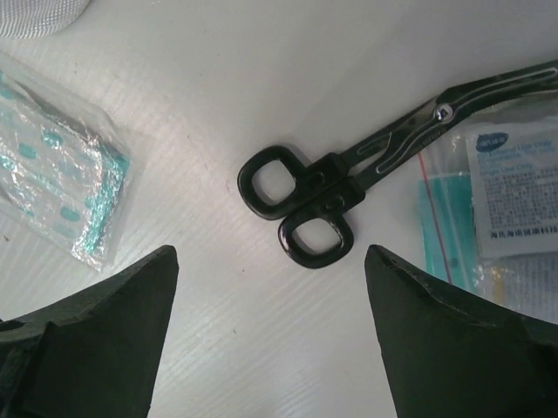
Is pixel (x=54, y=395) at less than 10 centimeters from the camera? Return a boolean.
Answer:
True
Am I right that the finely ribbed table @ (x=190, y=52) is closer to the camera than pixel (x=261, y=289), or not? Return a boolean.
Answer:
True
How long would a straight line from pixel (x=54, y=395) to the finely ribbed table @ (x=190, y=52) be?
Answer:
About 13.8 centimeters, straight-line.
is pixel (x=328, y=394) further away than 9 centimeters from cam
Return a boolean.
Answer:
True
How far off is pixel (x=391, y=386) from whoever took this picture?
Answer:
Pixel (x=391, y=386) sits about 12.0 centimeters away.
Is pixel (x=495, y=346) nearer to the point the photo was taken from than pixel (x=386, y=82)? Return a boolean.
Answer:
True
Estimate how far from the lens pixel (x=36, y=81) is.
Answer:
Depth: 18.1 centimeters.
